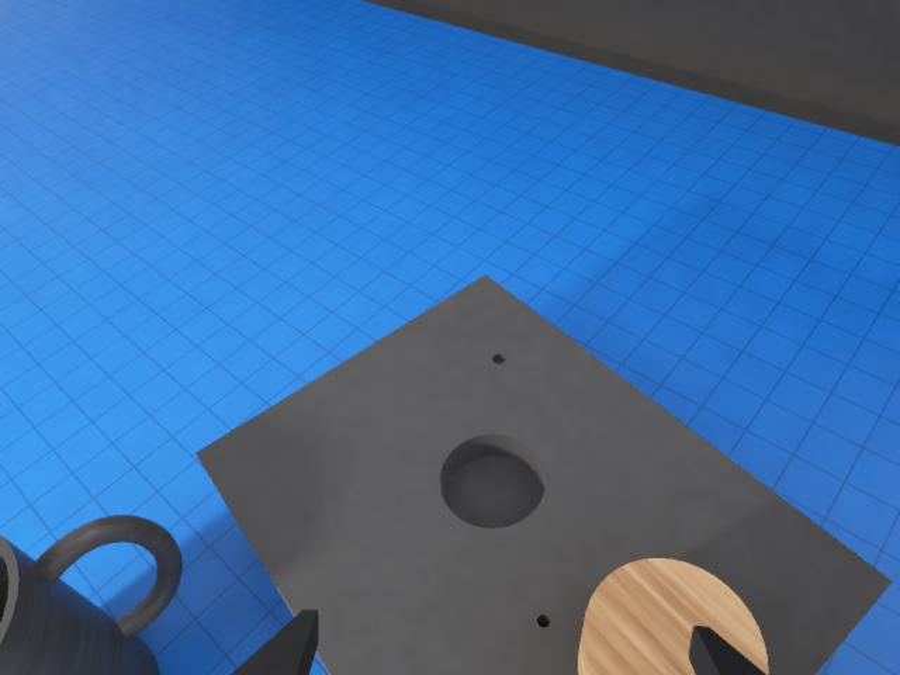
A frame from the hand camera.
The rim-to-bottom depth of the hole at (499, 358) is 0.005 metres.
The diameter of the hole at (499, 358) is 0.006 metres.
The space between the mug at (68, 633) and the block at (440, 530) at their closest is 0.024 metres.
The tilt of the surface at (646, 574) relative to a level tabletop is 0 degrees.
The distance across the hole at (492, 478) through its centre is 0.042 metres.
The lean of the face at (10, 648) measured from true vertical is 0 degrees.
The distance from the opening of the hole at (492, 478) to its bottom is 0.017 metres.
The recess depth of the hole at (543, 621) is 0.007 metres.
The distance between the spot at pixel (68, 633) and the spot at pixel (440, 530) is 0.132 metres.
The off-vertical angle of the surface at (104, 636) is 0 degrees.
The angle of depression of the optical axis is 47 degrees.
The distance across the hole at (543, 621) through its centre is 0.004 metres.
